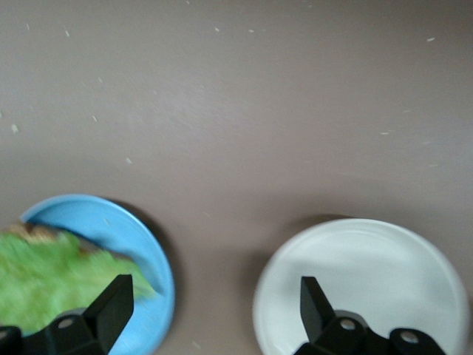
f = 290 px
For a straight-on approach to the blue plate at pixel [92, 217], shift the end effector 147 mm left and 0 mm up.
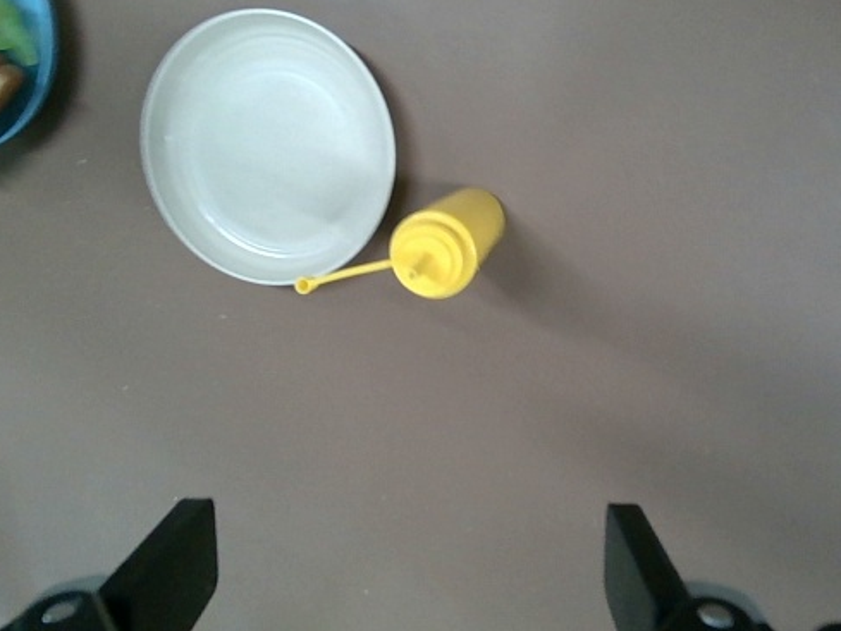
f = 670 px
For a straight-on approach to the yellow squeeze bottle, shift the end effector 4 mm right and 55 mm up.
